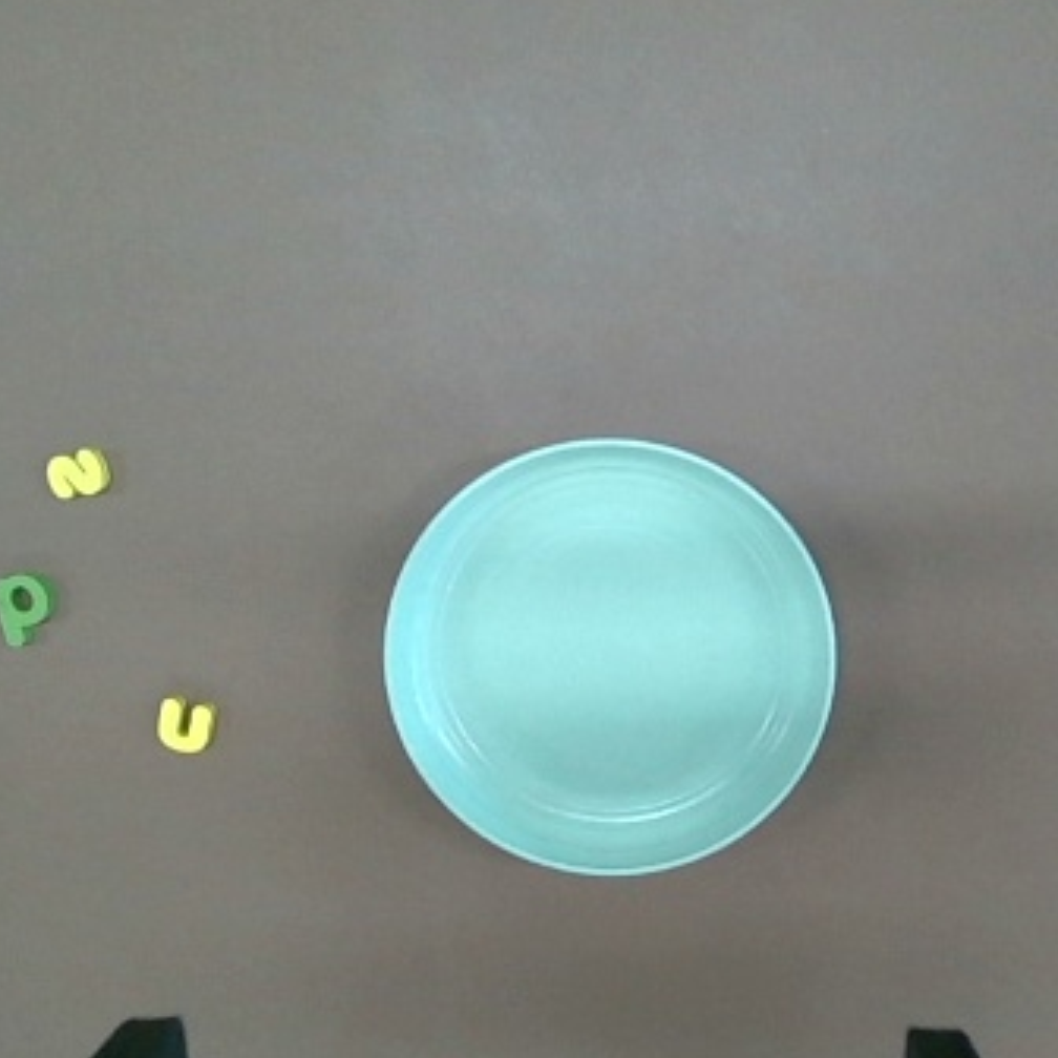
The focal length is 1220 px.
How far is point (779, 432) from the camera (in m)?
0.534
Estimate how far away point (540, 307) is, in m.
0.524
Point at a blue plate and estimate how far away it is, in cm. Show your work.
Position in the image: (612, 618)
Endpoints: (385, 658), (832, 658)
Span in pixels = 832 − 385 = 447 px
Real span ≈ 19.7 cm
Depth = focal length × real span / span in pixels = 1220 × 19.7 / 447 = 53.8 cm
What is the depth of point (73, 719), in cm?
56.9
